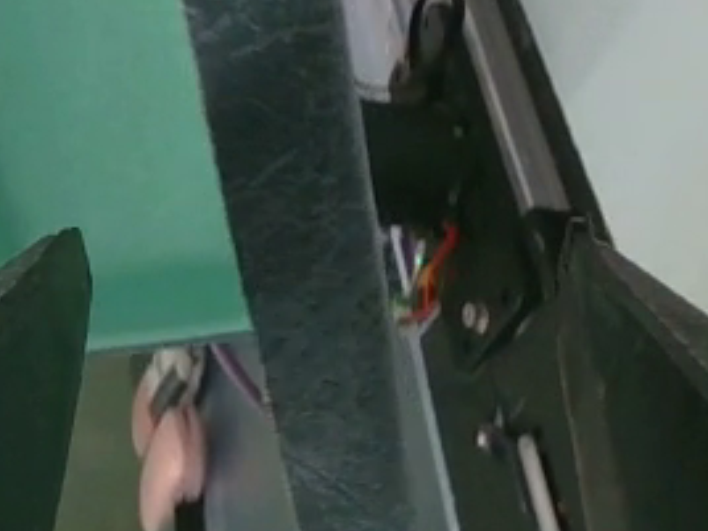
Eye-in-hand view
depth at the surface at 645,59	45.0cm.
the surface at 527,445 z-depth	50.0cm.
point-to-point distance the surface at 558,101–the surface at 614,191	6.6cm.
camera depth of the surface at 22,371	11.1cm.
the surface at 281,527 distance from the surface at 645,59	45.0cm.
the surface at 281,527 range from camera	78.4cm.
the surface at 527,239 z-depth	50.7cm.
depth reading for the surface at 614,191	46.5cm.
